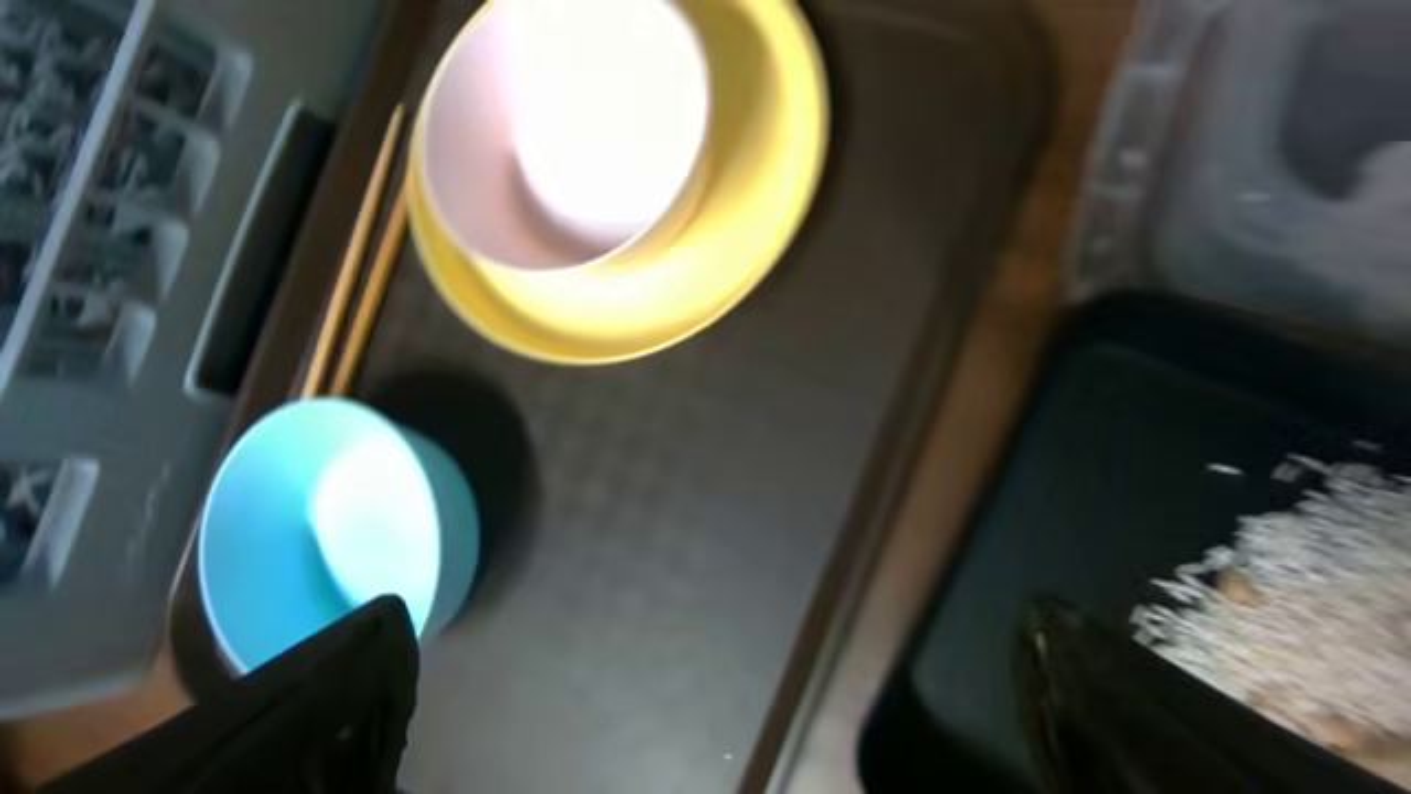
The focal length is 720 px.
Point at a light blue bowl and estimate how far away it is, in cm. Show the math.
Position in the image: (340, 521)
Edge pixels: (200, 551), (472, 497)
Apparent span = √((472 - 200)² + (551 - 497)²) = 277 px
Actual span ≈ 11.5 cm
Distance = focal length × actual span / apparent span = 720 × 11.5 / 277 = 29.9 cm
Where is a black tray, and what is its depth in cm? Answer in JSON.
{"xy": [1182, 395], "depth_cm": 24.4}
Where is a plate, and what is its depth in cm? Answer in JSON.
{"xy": [605, 312], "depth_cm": 30.6}
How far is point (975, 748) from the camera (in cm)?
25.2
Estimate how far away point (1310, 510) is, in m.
0.230
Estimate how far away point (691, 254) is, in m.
0.298
